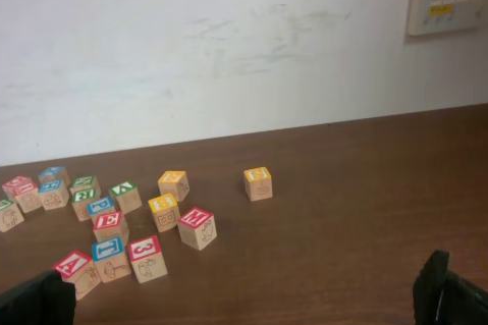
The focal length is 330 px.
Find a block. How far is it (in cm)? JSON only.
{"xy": [145, 254], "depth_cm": 32.6}
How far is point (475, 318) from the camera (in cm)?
7.4
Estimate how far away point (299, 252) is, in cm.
34.5
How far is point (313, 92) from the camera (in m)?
0.600
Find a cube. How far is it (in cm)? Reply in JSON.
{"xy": [109, 254], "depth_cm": 33.0}
